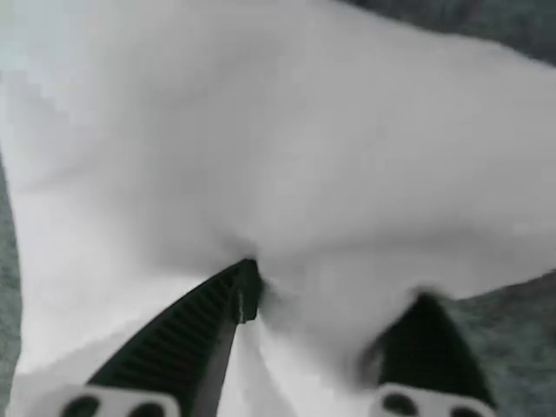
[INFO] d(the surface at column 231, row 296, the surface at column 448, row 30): 8.6 centimeters.
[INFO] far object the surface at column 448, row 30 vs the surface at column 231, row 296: The surface at column 231, row 296.
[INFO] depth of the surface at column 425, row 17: 8.9 centimeters.
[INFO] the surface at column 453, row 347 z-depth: 9.2 centimeters.
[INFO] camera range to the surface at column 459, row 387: 8.2 centimeters.
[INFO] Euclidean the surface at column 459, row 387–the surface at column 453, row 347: 1.2 centimeters.
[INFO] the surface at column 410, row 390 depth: 7.7 centimeters.
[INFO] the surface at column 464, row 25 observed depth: 8.8 centimeters.
